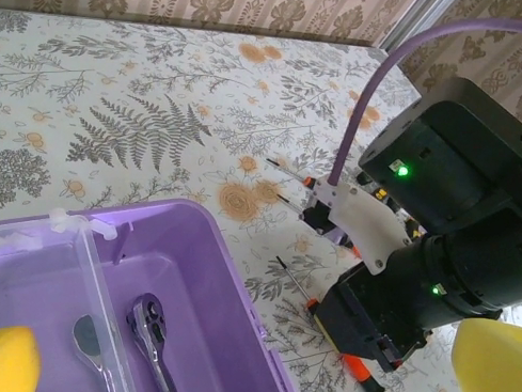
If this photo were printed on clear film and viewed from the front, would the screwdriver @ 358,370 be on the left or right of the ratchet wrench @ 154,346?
Right
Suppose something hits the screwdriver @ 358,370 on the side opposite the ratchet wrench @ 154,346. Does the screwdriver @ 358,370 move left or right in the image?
Left
